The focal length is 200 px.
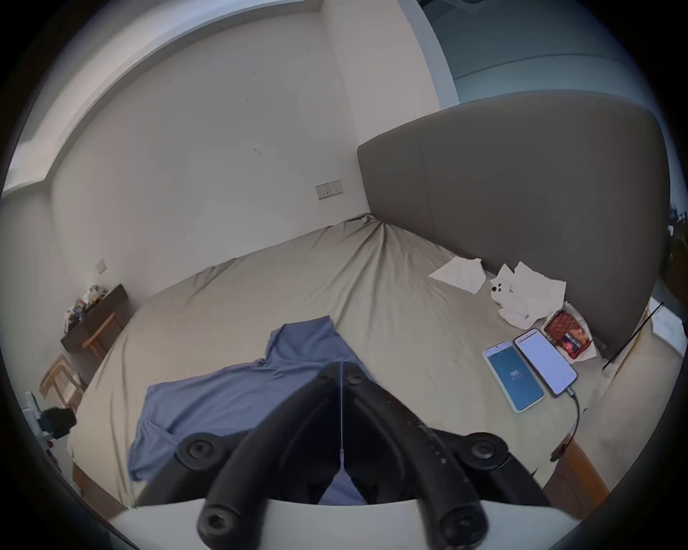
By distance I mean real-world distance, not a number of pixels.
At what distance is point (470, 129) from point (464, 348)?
1.763ft

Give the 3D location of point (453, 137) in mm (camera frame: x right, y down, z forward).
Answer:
(315, -396, 440)

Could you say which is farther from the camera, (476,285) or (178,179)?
(178,179)

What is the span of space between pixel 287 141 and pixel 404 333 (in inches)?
51.35

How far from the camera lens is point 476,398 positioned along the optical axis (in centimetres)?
25.5

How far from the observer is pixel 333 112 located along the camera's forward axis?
1.081 meters

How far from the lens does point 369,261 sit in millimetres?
777

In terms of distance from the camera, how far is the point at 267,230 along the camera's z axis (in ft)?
4.321

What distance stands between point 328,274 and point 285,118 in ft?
3.589

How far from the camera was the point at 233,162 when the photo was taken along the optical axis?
3.486 feet

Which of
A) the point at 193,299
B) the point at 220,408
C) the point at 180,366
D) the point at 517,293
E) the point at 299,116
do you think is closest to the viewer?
the point at 220,408

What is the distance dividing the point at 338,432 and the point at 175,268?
5.672 feet

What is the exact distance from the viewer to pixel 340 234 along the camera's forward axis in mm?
1179

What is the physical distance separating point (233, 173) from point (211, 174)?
6.06 inches

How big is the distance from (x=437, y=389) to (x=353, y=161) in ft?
4.529

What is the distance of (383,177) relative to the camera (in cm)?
97.4

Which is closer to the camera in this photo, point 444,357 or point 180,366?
point 444,357

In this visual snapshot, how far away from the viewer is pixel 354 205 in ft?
4.586

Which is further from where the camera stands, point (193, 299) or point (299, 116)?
point (299, 116)

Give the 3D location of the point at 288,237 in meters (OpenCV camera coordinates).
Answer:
(-0.386, -0.266, 1.376)

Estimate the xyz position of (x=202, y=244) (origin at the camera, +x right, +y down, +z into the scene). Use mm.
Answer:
(-1011, -220, 1218)

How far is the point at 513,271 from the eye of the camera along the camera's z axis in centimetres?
41.9

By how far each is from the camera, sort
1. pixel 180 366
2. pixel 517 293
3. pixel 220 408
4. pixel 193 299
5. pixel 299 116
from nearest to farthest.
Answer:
pixel 220 408 → pixel 517 293 → pixel 180 366 → pixel 193 299 → pixel 299 116
